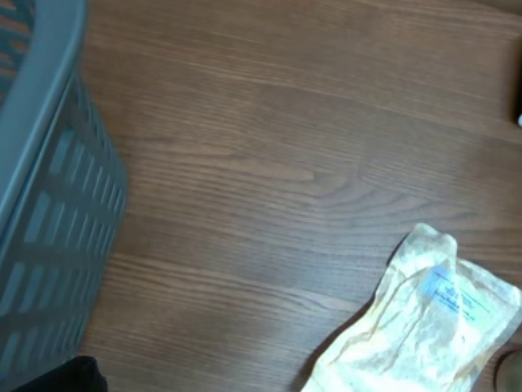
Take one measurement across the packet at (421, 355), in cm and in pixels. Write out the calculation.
Actual size ≈ 12.3 cm
Edge pixels: (364, 315), (469, 390)
Apparent size = √((469 − 364)² + (390 − 315)²) = 129 px
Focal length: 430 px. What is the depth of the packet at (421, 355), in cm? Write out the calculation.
Distance from the camera = focal length × actual size / apparent size = 430 × 12.3 / 129 = 41.0 cm
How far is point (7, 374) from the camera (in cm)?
23.7
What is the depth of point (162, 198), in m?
0.430
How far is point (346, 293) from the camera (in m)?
0.444
